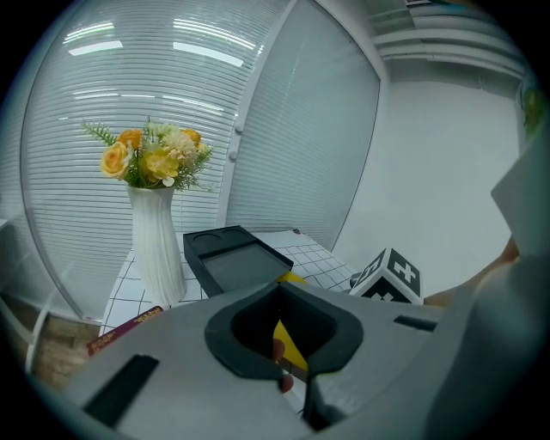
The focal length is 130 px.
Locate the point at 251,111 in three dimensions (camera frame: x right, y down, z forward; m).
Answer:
(-0.100, -0.436, 0.427)

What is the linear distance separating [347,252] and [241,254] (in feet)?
3.726

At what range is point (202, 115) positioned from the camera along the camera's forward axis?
352 millimetres

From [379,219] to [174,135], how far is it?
1266mm

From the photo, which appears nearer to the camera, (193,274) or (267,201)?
(193,274)

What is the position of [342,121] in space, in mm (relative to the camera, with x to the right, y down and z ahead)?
(431, -640, 673)

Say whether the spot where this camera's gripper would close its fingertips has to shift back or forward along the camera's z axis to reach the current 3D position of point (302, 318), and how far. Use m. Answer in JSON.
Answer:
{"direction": "back", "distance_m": 0.039}

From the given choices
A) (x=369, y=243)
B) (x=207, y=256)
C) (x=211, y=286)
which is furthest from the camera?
(x=369, y=243)

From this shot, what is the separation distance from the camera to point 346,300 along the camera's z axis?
63 mm

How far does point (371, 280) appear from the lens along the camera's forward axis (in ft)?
0.358

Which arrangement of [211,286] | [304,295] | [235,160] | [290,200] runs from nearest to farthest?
[304,295], [211,286], [235,160], [290,200]

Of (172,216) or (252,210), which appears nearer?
(172,216)

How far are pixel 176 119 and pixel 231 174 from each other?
0.291 metres

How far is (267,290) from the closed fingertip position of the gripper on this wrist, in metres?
0.025

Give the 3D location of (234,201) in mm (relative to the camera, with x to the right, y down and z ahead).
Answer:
(-186, -80, 555)

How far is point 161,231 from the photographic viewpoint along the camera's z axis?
0.539 feet

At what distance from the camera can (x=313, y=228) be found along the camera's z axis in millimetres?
930

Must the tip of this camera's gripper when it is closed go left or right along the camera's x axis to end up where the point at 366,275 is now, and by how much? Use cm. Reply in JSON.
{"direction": "right", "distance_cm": 10.3}

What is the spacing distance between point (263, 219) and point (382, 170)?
1058 millimetres

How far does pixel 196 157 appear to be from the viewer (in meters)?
0.186

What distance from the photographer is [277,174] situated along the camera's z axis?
0.607m

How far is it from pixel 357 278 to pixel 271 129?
0.607 metres

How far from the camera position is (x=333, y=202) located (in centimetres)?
94.0

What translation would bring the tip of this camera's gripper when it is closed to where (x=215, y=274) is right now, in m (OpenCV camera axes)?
(-0.140, 0.066, 0.143)

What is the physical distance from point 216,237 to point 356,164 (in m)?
1.120

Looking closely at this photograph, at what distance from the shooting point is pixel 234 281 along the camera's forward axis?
252 mm
